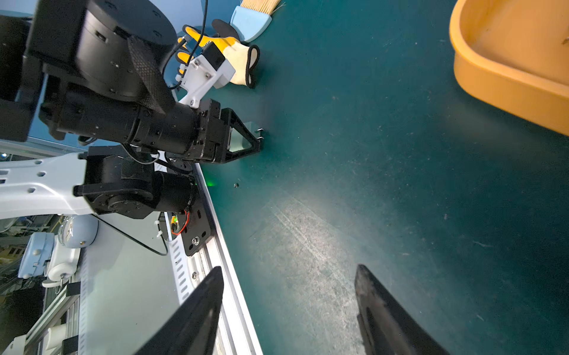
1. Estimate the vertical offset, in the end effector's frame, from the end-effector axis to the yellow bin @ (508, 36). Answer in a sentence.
In the tool frame, the up-or-down offset from the tool line to the yellow bin is 4.3 inches up.
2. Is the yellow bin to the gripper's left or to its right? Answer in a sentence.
With the gripper as reference, the yellow bin sits to the right.
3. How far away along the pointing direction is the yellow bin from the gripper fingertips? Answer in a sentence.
The fingertips would come level with the yellow bin after a forward move of 6.3 inches.
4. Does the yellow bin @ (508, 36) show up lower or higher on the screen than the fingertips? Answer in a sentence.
The yellow bin @ (508, 36) is higher in the picture.
